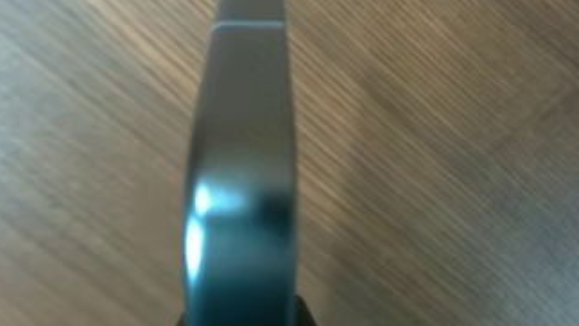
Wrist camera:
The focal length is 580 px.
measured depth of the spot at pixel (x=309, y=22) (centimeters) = 20
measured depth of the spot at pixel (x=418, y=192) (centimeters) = 23
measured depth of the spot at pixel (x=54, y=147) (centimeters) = 22
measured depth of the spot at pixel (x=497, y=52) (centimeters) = 21
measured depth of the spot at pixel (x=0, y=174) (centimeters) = 23
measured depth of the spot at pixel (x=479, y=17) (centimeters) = 20
